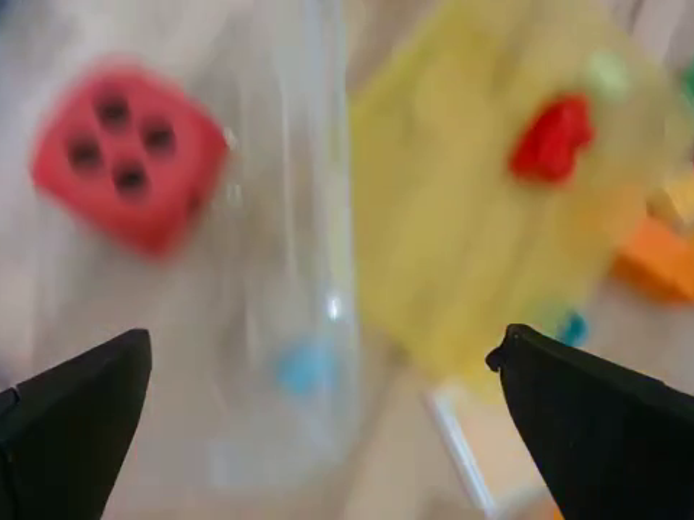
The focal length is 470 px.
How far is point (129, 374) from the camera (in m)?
0.10
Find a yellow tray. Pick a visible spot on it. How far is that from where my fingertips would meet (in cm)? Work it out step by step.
Where the fingertips would meet: pixel (323, 346), depth: about 11.0 cm
Yellow tray: pixel (486, 246), depth: about 32.9 cm
Forward = object depth - fingertip depth = 32.9 - 11.0 = 21.9 cm
Right of the fingertips: about 13.5 cm
Down from the fingertips: about -3.2 cm
Total distance = sqrt(forward^2 + right^2 + down^2) = sqrt(21.9^2 + 13.5^2 + (-3.2)^2) = 25.9 cm
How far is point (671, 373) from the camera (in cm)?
35.8
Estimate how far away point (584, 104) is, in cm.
34.2
